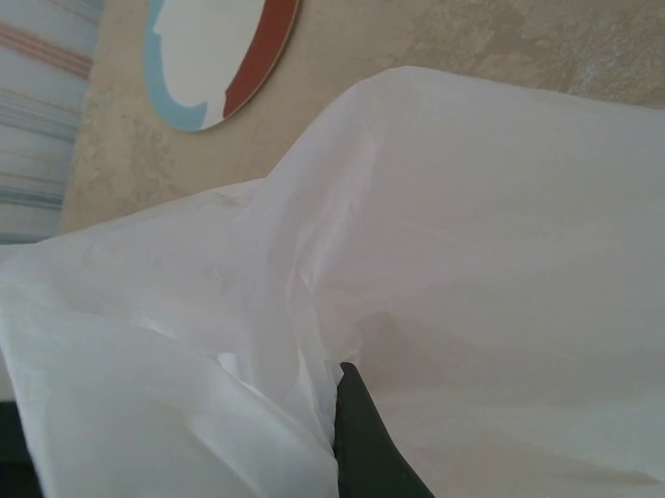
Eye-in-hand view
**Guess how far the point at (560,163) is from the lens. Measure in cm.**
About 24.3 cm

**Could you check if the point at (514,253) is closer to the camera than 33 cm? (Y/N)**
Y

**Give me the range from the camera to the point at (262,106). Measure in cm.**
About 39.5 cm

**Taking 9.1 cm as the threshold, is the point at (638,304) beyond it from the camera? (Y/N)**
Y

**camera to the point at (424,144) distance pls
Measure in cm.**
About 27.9 cm

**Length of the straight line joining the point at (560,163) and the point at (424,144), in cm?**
About 8.4 cm

